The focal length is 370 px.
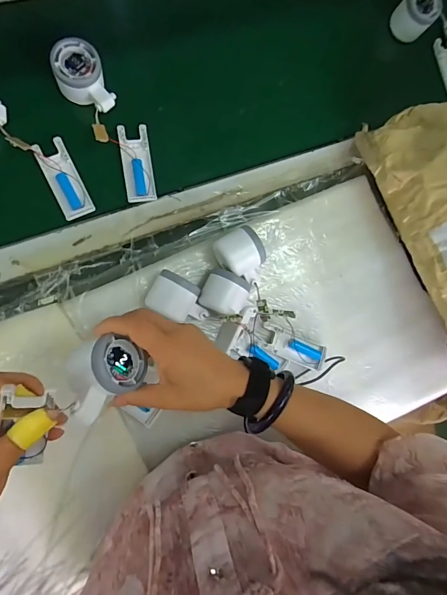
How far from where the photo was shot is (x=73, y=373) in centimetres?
33.9

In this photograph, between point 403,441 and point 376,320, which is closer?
point 403,441

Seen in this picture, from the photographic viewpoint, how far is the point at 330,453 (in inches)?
14.77

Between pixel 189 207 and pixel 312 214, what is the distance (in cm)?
18.7

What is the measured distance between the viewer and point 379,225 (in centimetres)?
58.4

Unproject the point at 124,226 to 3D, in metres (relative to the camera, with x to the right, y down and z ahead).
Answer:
(-0.135, -0.097, 0.502)

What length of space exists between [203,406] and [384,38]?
0.699 m

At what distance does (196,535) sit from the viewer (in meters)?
0.281

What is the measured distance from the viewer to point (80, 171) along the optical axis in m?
0.497

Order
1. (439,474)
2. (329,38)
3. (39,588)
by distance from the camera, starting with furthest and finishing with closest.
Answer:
(329,38) > (39,588) > (439,474)

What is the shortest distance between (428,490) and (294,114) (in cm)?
67.9

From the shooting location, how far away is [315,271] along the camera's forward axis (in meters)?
0.549

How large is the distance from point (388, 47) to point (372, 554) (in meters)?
0.755

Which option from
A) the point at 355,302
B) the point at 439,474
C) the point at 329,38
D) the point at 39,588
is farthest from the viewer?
the point at 329,38

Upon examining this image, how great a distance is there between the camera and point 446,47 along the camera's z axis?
630 mm

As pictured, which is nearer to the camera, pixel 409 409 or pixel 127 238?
pixel 127 238

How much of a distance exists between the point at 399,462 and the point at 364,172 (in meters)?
0.433

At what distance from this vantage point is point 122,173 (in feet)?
1.669

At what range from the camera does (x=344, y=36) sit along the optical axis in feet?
2.179

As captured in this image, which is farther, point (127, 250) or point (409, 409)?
point (409, 409)

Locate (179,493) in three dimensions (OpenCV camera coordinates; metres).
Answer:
(-0.040, 0.178, 0.334)

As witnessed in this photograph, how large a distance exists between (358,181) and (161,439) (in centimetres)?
48.8

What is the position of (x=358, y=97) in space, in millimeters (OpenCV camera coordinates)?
(251, -373, 686)
